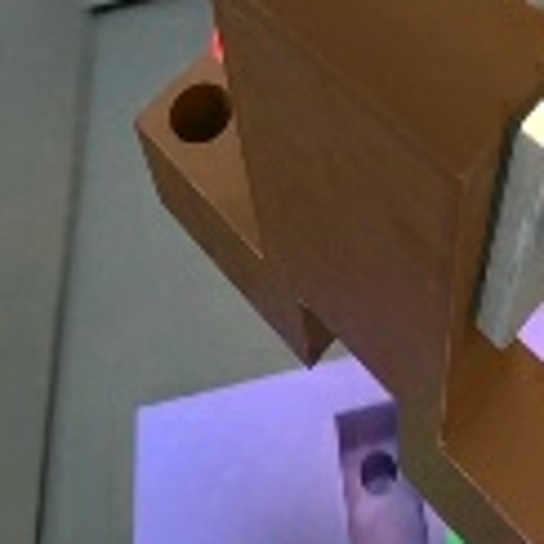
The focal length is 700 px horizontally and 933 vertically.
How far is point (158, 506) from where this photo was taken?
32.9 centimetres

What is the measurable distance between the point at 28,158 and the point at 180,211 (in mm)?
293

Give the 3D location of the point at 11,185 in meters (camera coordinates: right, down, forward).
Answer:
(-0.172, -0.043, 0.484)

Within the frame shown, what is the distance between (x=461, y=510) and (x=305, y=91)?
98 mm

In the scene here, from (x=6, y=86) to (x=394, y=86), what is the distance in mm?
456

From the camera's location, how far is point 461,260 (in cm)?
12.5

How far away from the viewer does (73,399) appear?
1.437 feet

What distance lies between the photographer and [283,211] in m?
0.17

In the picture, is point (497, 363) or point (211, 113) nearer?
point (497, 363)

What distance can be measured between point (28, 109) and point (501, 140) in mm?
468

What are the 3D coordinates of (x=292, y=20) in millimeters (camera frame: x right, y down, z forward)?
(4, -35, 133)

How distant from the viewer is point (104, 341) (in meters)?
0.46

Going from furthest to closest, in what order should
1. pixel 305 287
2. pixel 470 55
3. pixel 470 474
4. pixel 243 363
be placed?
pixel 243 363
pixel 305 287
pixel 470 474
pixel 470 55

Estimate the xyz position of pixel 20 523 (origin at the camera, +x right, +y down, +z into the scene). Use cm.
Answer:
(-13.5, 10.3, 38.7)

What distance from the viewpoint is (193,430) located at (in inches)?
13.59

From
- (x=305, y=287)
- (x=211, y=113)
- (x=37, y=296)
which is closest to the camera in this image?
(x=305, y=287)

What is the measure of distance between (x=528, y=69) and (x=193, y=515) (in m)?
0.25

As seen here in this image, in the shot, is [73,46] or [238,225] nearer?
[238,225]

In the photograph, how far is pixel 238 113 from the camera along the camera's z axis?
168 millimetres

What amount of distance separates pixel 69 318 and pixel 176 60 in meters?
0.20

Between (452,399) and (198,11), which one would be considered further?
(198,11)

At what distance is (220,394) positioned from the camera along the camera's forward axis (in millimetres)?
352

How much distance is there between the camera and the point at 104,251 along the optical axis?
1.619 feet
